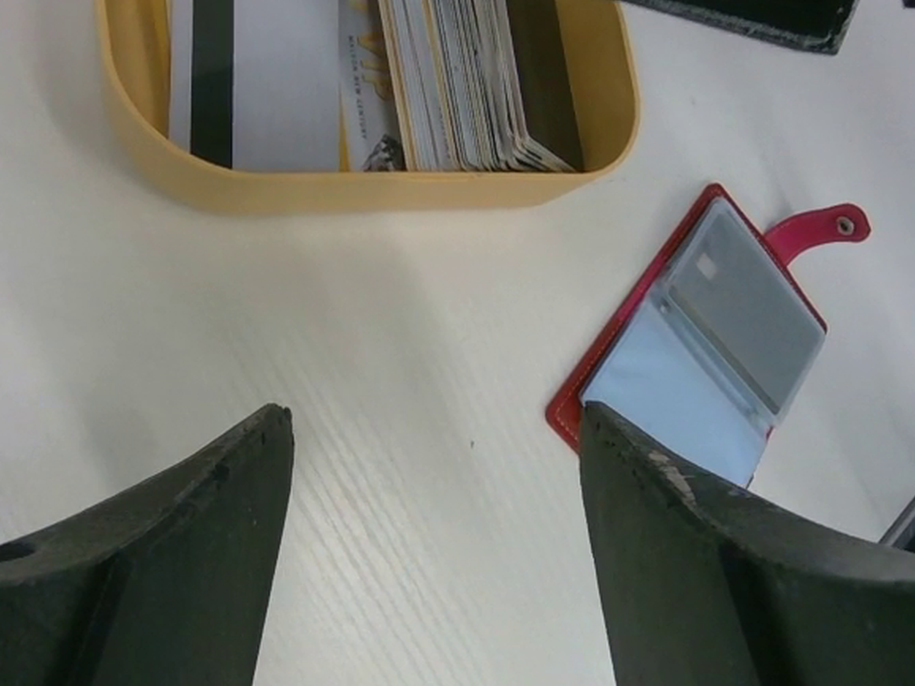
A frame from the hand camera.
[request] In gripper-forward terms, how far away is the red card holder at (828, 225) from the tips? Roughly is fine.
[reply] Something like 174 mm.
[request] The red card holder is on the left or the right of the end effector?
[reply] right
